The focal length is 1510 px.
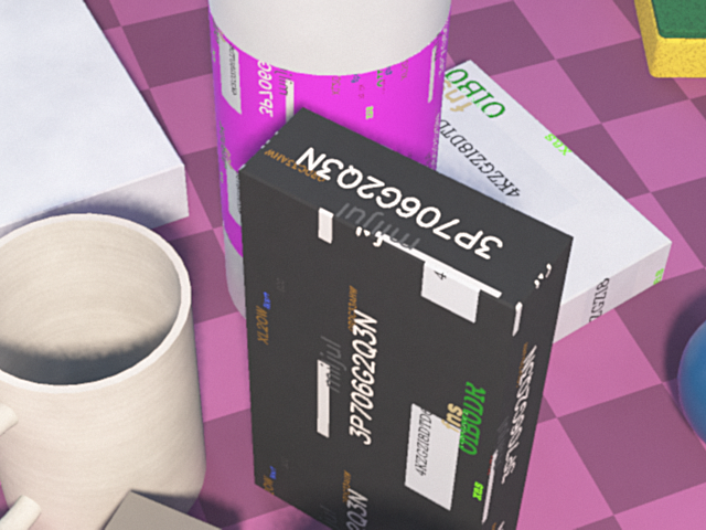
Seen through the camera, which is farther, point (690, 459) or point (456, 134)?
point (456, 134)

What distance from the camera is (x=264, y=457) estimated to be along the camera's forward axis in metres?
0.57

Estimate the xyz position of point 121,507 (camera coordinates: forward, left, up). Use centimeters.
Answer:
(53.2, 8.1, -8.5)

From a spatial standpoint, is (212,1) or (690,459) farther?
(690,459)

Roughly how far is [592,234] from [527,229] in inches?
8.18

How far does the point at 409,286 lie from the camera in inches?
17.58

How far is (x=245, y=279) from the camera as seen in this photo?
1.631ft

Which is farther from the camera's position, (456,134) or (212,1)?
(456,134)

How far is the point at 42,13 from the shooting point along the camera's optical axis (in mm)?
722

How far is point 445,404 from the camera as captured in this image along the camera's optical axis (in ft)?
1.56

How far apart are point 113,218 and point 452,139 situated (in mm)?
195

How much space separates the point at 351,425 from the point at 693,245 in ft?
0.76

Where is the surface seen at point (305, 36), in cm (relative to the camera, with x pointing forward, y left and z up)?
(50.6, 1.6, 7.6)

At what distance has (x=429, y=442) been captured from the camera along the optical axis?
1.630ft

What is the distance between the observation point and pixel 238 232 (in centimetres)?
60.6

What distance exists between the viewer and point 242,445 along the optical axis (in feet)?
1.98

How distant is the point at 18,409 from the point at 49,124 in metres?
0.20
